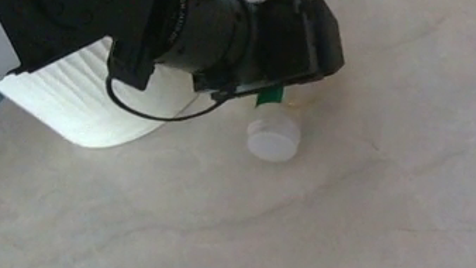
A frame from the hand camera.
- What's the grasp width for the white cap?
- About 1.6in.
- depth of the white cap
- About 16.5in.
